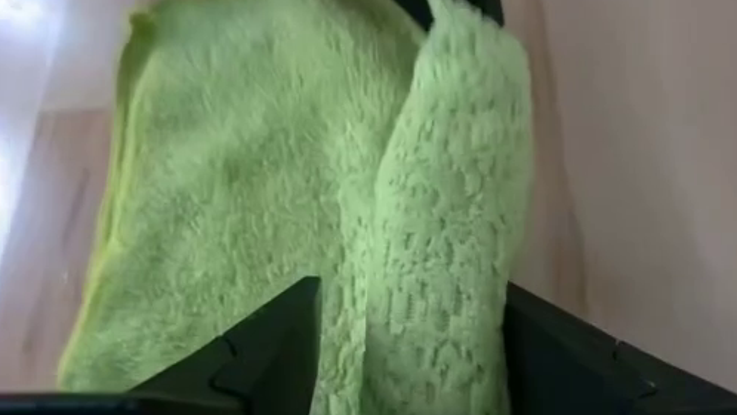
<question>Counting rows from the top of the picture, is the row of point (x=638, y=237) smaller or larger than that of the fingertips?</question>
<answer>smaller</answer>
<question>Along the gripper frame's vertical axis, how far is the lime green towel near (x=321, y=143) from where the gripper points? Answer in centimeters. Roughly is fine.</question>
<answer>3 cm up</answer>
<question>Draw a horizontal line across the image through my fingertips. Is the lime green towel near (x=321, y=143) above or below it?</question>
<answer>above</answer>
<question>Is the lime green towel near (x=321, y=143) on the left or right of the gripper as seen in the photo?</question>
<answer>left</answer>
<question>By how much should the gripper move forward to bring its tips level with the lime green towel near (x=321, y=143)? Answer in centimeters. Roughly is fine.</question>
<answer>4 cm</answer>
